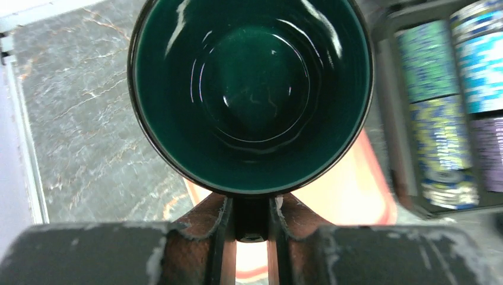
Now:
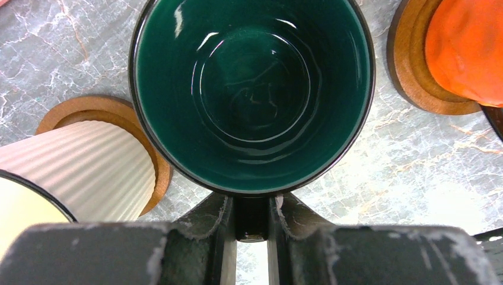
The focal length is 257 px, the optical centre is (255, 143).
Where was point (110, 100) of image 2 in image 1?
out of view
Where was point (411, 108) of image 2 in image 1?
out of view
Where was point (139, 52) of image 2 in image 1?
moved
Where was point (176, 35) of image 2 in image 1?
moved
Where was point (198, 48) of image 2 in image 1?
moved
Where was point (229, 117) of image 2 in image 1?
moved
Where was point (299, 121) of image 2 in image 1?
moved
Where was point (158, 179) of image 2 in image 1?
out of view
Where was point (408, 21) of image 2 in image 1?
out of view
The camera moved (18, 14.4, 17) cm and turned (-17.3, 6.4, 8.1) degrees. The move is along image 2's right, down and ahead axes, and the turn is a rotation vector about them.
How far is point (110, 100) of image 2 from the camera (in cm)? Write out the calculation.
Same point in image 1: out of view, so can't triangulate
Depth by eye ≈ 19.2 cm
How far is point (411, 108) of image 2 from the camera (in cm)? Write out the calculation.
Same point in image 1: out of view, so can't triangulate
Depth by eye ≈ 20.4 cm
